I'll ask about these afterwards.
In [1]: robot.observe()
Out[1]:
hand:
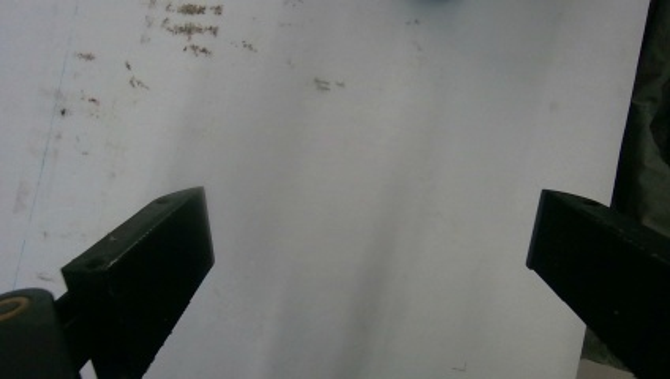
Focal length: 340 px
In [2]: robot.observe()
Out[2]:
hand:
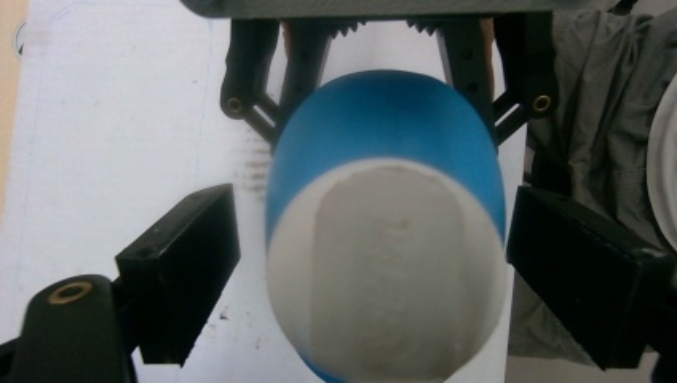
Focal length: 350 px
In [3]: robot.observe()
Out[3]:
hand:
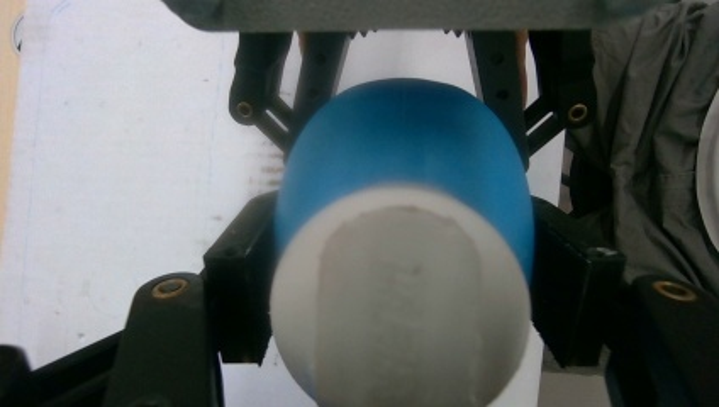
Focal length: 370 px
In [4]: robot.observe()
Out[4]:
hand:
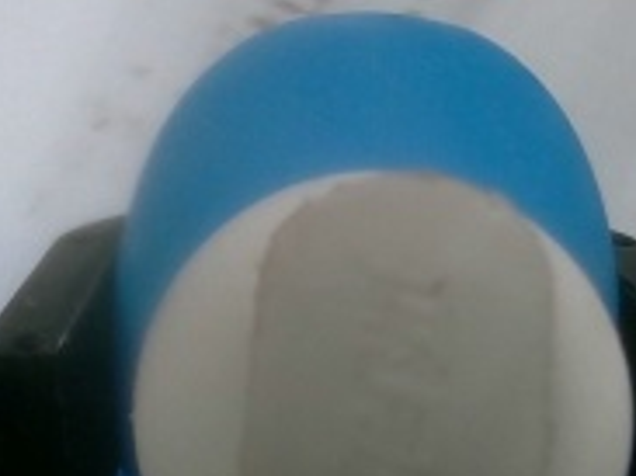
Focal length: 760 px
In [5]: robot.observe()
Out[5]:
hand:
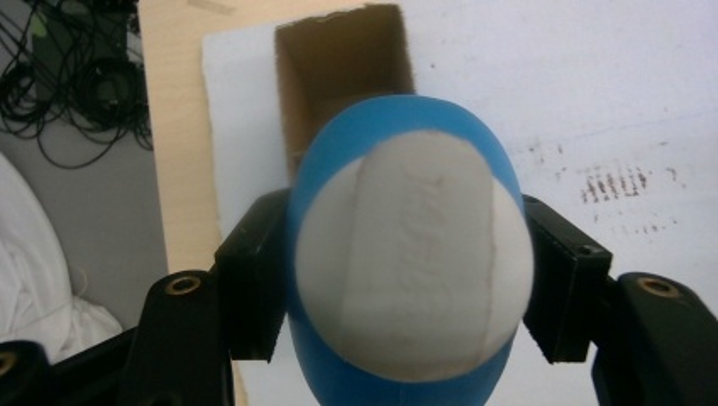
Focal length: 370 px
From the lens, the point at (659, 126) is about 40.9 cm away.
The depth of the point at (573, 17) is 42.5 cm.
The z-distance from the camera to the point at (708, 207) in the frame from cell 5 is 40.0 cm.
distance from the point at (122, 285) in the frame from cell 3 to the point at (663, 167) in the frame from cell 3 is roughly 56.7 cm
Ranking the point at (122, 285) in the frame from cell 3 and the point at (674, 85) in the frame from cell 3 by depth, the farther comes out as the point at (674, 85) in the frame from cell 3.
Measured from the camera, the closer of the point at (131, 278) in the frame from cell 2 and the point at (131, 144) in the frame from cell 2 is the point at (131, 278) in the frame from cell 2.
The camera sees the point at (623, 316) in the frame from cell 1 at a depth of 6.8 cm.
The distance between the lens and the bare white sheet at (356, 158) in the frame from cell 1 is 18.0 cm.
